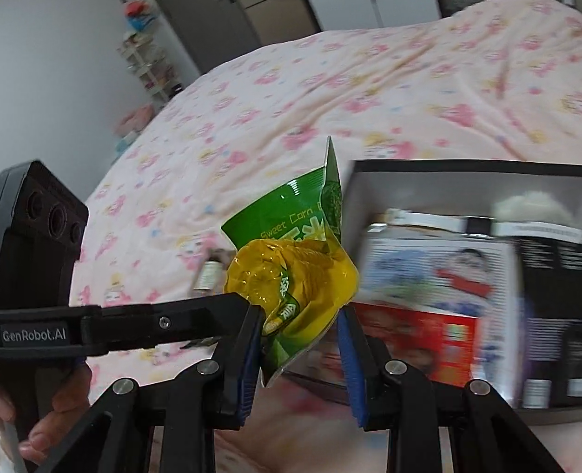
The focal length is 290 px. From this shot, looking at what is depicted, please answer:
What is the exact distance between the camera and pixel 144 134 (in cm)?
102.8

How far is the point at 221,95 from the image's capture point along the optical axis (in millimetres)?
910

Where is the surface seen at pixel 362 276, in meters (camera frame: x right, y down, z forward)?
(0.073, 0.041, 0.286)

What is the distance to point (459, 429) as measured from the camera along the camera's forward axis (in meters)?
0.053

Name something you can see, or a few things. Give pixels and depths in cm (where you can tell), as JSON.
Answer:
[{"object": "box", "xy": [467, 165], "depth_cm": 25.0}, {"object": "small bottle", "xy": [209, 274], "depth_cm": 41.5}, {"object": "quilt", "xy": [444, 74], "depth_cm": 51.1}, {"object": "packet", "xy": [286, 279]}]

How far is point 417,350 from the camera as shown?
0.213m

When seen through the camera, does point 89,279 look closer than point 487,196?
No

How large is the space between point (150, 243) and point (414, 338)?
49.2 centimetres

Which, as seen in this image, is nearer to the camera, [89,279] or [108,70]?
[89,279]

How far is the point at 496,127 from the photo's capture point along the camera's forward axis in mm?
350

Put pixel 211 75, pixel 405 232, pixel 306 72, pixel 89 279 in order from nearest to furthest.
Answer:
pixel 405 232 < pixel 89 279 < pixel 306 72 < pixel 211 75

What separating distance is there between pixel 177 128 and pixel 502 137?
941 mm

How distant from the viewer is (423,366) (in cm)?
20.1

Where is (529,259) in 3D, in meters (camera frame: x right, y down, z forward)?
(0.233, 0.022, 0.210)

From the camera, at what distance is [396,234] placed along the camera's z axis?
0.310 m

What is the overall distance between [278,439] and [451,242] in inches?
10.39

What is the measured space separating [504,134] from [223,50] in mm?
2530

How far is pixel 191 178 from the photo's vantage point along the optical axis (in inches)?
24.79
